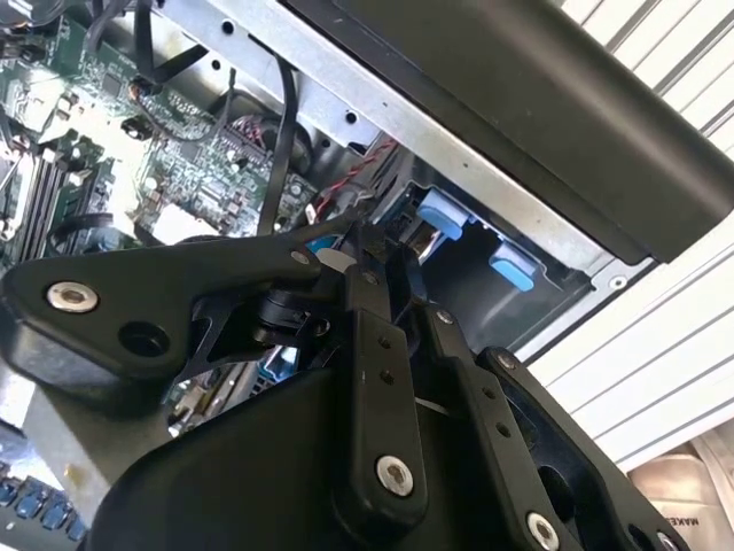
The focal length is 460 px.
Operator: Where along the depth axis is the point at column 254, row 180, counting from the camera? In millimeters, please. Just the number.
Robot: 303
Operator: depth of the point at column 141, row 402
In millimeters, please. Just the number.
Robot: 65
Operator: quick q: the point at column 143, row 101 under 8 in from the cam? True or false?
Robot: False
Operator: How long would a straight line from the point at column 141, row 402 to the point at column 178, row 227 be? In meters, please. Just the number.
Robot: 0.282
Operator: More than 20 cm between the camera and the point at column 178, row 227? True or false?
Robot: True
